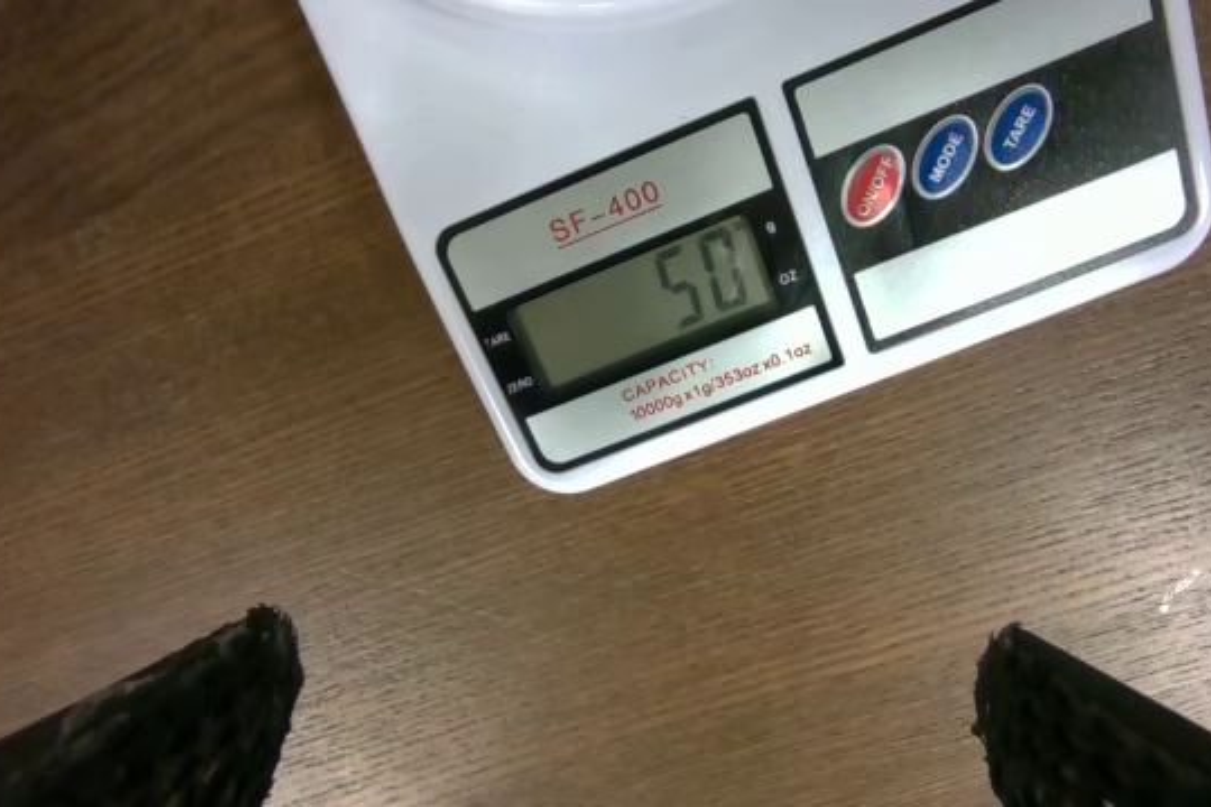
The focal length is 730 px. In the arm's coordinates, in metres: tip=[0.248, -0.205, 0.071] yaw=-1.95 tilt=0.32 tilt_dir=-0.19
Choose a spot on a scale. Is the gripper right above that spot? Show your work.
Scale: pixel (631, 113)
Where the gripper would land: (668, 497)
Error right in the picture: about -0.007 m
Error up in the picture: about 0.082 m
Picture right, in the arm's axes = (cos(yaw), sin(yaw)) = (cos(-1.95), sin(-1.95)) = (-0.370, -0.929)
Picture up, in the arm's axes = (-sin(yaw), cos(yaw)) = (0.929, -0.370)
Move = error right * picture right + error up * picture up = -0.007 * (-0.370, -0.929) + 0.082 * (0.929, -0.370) = (0.079, -0.024) m
Target = tip + move = (0.248, -0.205) + (0.079, -0.024) = (0.327, -0.229) m
Distance to move = sqrt(0.079^2 + (-0.024)^2) = 0.083 m
Lined up (within 0.02 m)? 0.083 >= 0.02, so no
